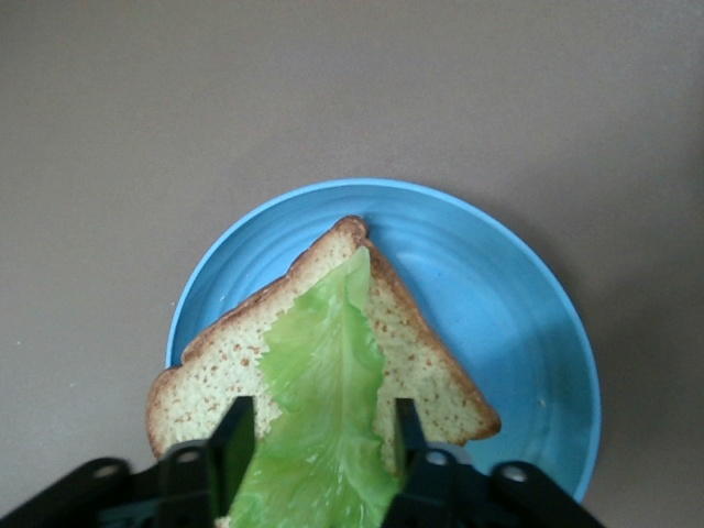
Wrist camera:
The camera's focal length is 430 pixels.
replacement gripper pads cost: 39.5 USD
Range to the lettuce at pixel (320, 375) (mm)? 180 millimetres
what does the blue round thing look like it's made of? Plastic, by the look of it
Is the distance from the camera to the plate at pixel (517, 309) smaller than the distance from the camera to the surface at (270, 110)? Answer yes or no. yes
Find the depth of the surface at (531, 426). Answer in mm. 190 millimetres
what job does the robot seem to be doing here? It looks like it's putting together a sandwich.
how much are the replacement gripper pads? 39.5 USD
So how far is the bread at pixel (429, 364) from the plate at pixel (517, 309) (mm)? 45 millimetres
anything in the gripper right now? It seems to have a leaf of lettuce between its fingers.
